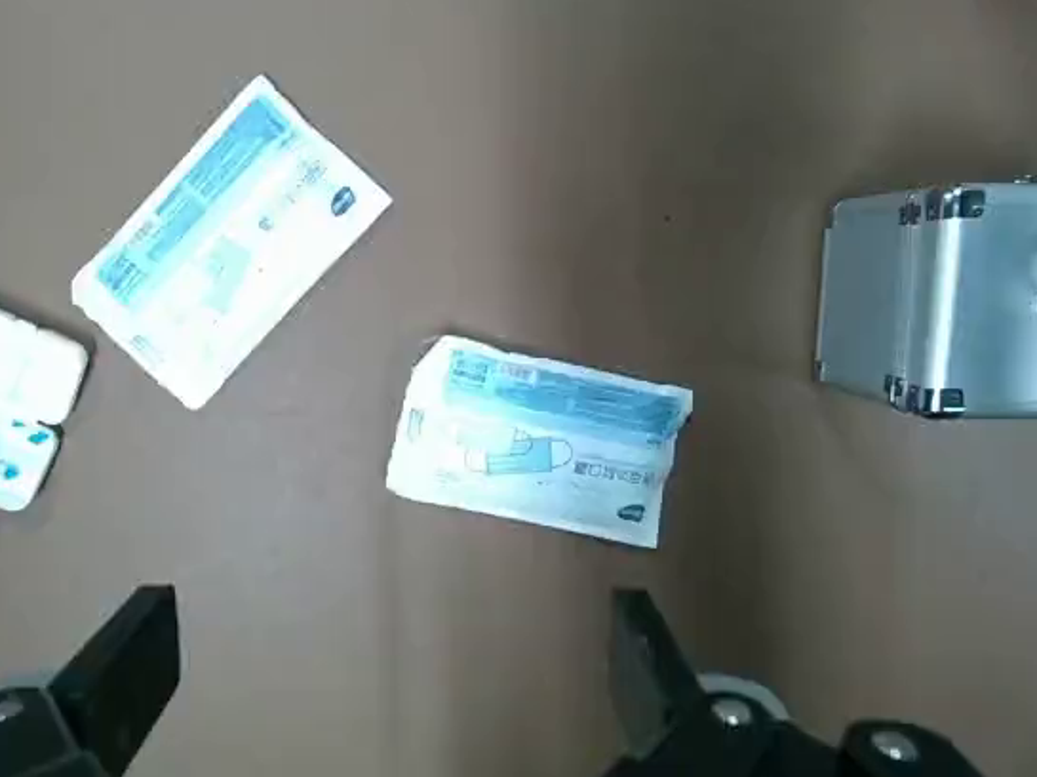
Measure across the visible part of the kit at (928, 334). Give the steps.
Actual size ≈ 15.4 cm
Edges: (928, 189), (928, 416)
Size in the image = 416 - 189 = 227 px
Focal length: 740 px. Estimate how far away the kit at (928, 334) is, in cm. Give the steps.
Distance from the camera = focal length * actual size / size in the image = 740 * 15.4 / 227 = 50.2 cm
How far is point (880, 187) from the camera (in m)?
0.628
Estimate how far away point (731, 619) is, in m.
0.673
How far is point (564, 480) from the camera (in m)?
0.639
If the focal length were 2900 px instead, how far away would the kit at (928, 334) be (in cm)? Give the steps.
Distance from the camera = focal length * actual size / size in the image = 2900 * 15.4 / 227 = 196.7 cm
